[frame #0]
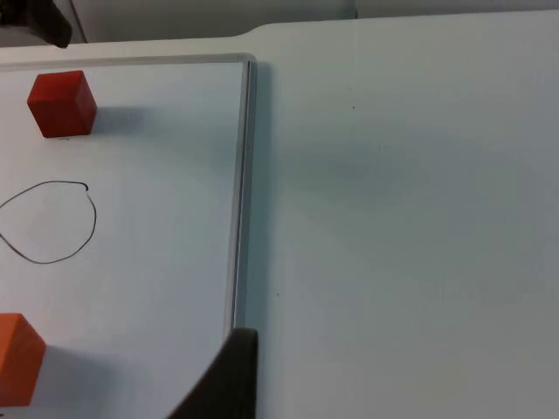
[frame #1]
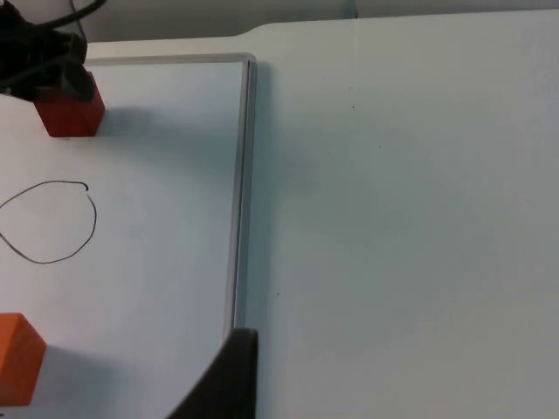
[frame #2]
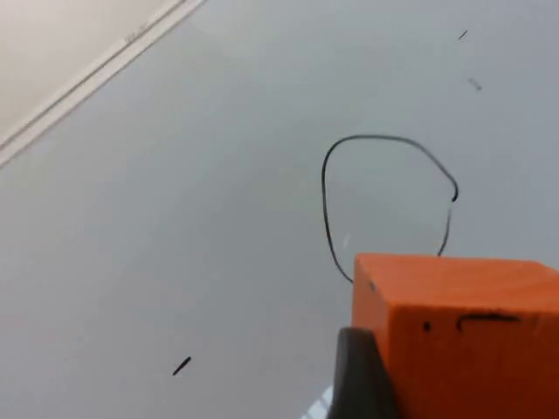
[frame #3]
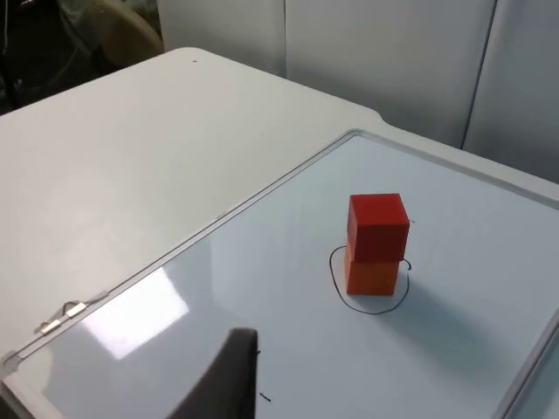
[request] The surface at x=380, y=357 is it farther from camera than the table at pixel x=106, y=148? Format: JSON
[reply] {"estimate": false}
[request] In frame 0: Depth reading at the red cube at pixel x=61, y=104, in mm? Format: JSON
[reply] {"estimate_mm": 549}
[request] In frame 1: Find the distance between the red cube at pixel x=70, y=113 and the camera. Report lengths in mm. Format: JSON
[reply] {"estimate_mm": 556}
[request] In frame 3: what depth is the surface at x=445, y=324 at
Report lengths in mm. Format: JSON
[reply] {"estimate_mm": 531}
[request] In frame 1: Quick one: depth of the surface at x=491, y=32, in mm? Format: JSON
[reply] {"estimate_mm": 674}
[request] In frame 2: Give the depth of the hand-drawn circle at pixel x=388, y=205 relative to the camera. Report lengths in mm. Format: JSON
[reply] {"estimate_mm": 347}
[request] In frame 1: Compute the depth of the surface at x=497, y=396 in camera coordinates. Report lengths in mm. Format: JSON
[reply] {"estimate_mm": 377}
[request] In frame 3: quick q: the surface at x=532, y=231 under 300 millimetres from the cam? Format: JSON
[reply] {"estimate": false}
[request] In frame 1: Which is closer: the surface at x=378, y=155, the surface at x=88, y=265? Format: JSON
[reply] {"estimate": "surface at x=88, y=265"}
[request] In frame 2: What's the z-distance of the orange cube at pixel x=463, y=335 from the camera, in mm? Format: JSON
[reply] {"estimate_mm": 98}
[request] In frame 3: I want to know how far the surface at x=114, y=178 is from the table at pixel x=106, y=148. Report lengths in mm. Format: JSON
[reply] {"estimate_mm": 88}
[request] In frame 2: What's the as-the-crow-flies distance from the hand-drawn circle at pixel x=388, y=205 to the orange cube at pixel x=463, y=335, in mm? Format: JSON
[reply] {"estimate_mm": 254}
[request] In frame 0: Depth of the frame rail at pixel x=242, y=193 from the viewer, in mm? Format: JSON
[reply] {"estimate_mm": 513}
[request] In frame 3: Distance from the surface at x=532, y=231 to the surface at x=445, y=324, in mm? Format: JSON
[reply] {"estimate_mm": 199}
